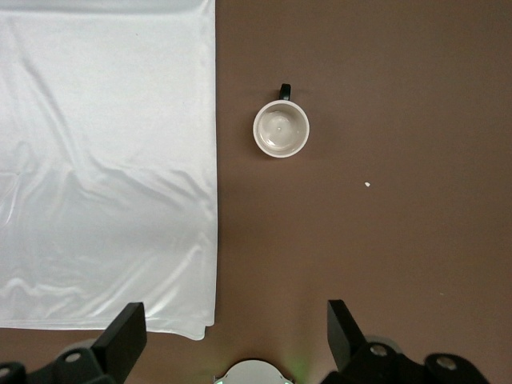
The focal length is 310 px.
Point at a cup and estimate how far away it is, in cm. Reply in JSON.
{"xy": [282, 123], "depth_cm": 59.9}
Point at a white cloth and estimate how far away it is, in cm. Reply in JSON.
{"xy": [109, 150], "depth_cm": 62.1}
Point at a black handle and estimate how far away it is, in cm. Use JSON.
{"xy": [285, 92], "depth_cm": 56.4}
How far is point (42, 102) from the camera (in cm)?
60.6
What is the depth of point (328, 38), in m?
0.573
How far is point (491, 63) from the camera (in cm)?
57.1
